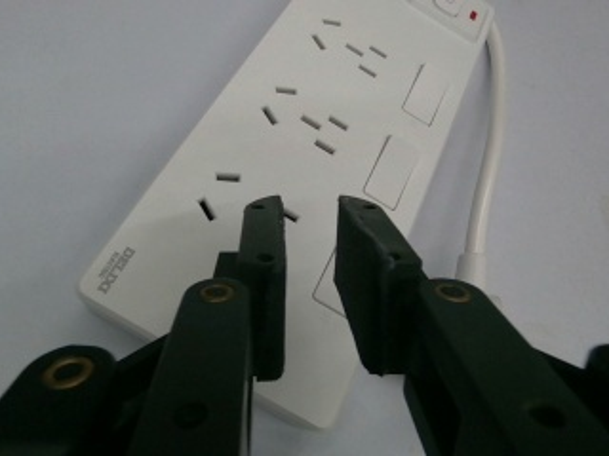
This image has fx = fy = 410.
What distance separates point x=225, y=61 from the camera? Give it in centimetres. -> About 18 cm.
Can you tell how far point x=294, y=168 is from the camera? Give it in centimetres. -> About 15 cm.
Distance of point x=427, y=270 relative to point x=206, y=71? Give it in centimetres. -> About 13 cm.
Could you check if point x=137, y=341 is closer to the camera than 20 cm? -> Yes.
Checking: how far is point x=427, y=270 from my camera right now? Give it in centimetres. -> About 18 cm.
